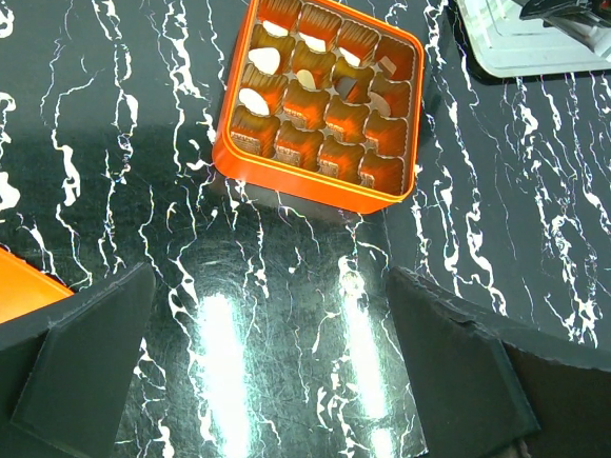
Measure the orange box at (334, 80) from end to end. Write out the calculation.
Actual span ≈ 19.3 cm
Edges: (302, 197), (354, 9)
Span in the image = √((354 - 302)² + (197 - 9)²) = 195 px
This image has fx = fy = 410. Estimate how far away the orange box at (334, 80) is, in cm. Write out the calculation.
Depth = focal length · actual span / span in the image = 410 · 19.3 / 195 = 40.6 cm
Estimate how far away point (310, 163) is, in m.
0.400
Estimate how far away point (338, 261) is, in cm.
40.8
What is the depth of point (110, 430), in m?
0.112
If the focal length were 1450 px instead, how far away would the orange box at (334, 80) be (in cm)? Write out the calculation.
Depth = focal length · actual span / span in the image = 1450 · 19.3 / 195 = 143.5 cm
